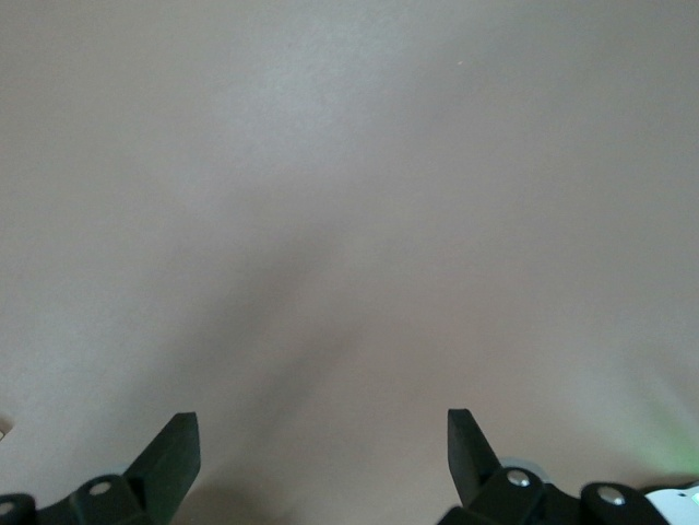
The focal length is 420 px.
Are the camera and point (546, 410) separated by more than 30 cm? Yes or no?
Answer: yes
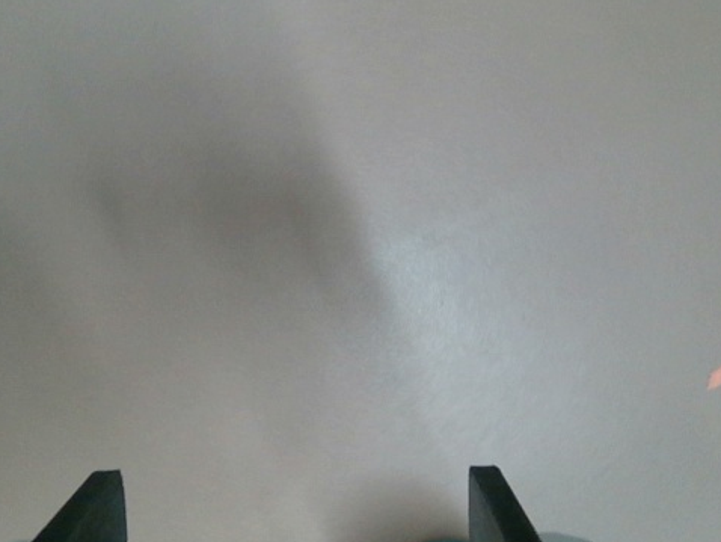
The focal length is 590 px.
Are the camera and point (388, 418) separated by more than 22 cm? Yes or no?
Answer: yes
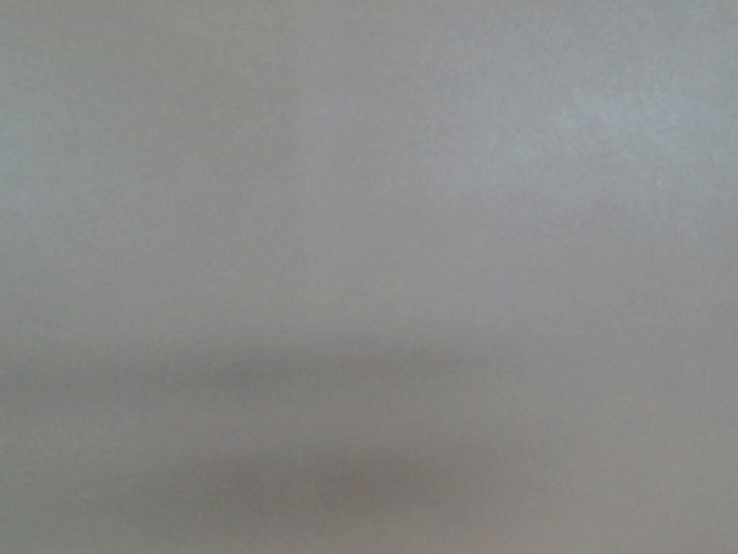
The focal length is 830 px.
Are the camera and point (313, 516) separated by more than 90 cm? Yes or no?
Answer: no
